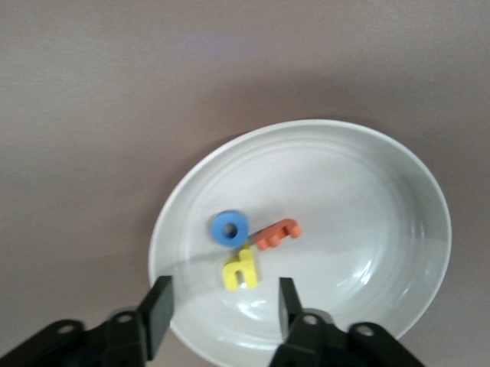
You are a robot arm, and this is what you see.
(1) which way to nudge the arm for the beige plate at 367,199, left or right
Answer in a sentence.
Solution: That's right.
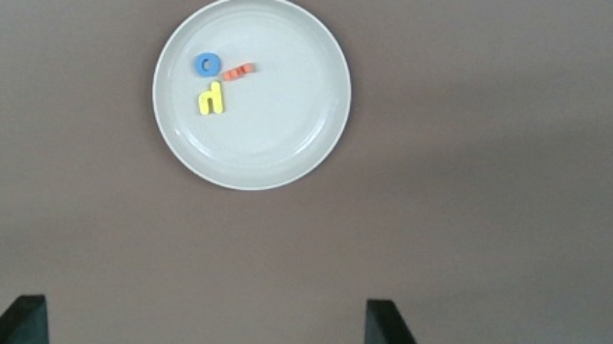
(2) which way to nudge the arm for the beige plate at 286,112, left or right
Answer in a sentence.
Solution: That's right.
